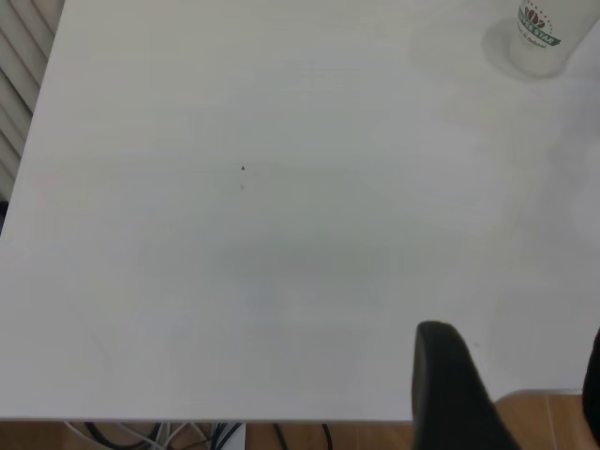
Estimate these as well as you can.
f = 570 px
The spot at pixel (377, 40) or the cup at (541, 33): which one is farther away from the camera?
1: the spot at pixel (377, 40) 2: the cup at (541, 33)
1: the spot at pixel (377, 40)

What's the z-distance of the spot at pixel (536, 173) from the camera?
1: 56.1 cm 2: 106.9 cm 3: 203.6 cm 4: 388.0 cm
1: 56.1 cm

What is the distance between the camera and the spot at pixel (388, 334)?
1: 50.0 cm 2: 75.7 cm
1: 50.0 cm

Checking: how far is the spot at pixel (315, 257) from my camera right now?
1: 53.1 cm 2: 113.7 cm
1: 53.1 cm

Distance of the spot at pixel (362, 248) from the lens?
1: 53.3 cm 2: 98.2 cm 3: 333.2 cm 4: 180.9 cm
1: 53.3 cm

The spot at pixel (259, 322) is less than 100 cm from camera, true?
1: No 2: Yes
2: Yes

